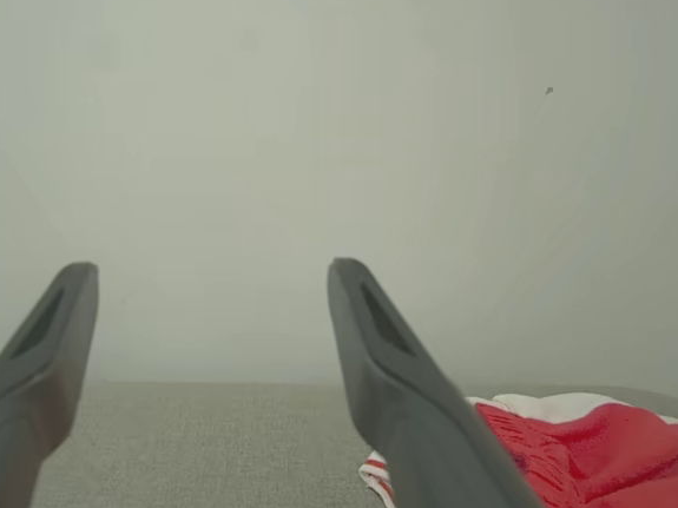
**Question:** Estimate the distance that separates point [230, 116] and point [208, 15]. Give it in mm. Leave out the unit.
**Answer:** 86

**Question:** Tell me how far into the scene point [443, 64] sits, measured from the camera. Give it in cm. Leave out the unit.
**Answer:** 52.1

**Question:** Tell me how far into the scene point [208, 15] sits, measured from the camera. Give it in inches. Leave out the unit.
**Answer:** 19.1

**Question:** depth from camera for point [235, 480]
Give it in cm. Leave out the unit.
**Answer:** 33.1

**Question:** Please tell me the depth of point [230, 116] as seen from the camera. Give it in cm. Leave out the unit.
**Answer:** 51.1

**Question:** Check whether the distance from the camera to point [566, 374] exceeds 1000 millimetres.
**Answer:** nope

